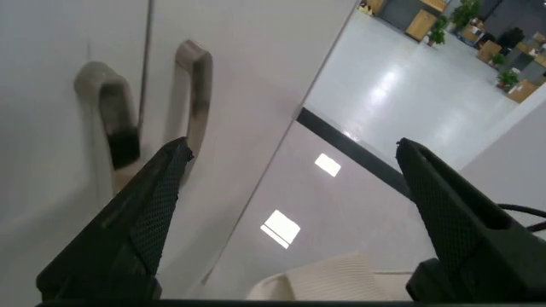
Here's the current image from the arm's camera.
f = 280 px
Camera-to-spot at (240, 263) range? Give it in cm. Leave out the unit.
=> 83.1
